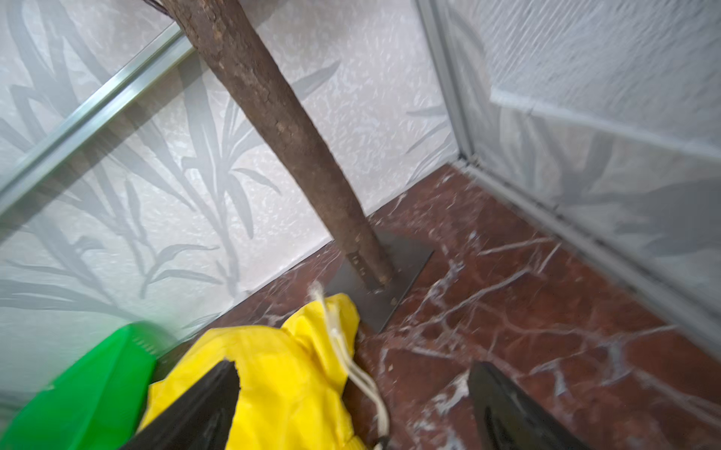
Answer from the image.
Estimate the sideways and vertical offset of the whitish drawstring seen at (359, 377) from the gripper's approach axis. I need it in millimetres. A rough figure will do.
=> right by 5, then down by 215
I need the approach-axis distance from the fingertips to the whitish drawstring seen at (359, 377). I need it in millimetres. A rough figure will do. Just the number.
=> 144
